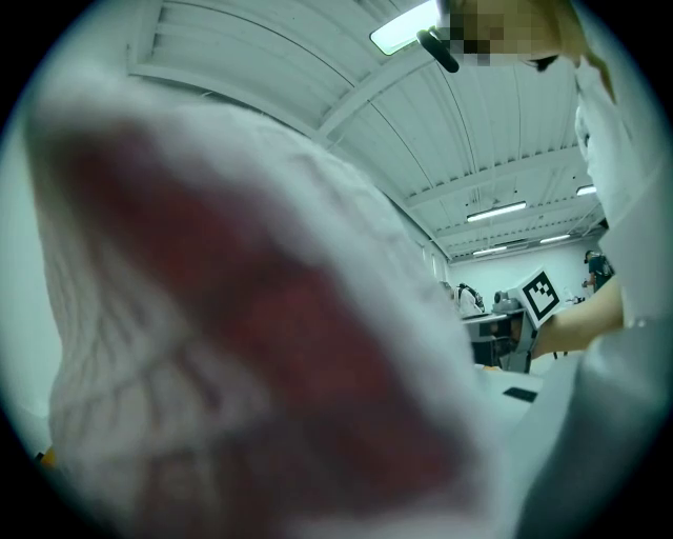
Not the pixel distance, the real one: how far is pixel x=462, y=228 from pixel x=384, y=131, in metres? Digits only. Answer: 3.17
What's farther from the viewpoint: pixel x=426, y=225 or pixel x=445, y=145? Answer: pixel x=426, y=225
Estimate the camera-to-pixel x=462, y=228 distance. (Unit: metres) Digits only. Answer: 3.17
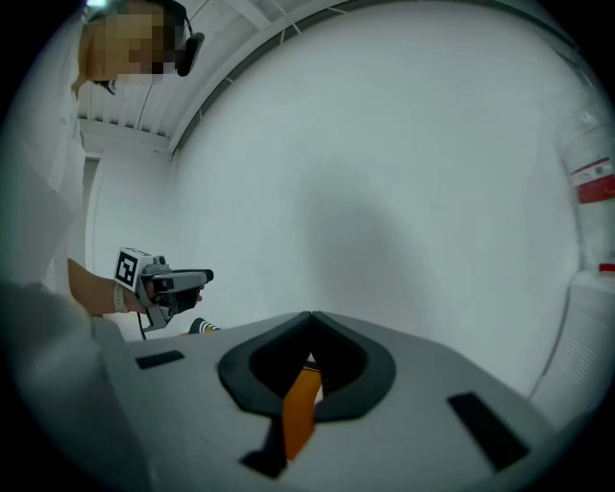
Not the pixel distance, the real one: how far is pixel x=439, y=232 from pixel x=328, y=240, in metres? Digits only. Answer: 0.31
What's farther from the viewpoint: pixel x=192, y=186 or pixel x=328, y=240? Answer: pixel x=192, y=186
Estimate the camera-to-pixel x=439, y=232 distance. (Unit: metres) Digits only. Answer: 0.29
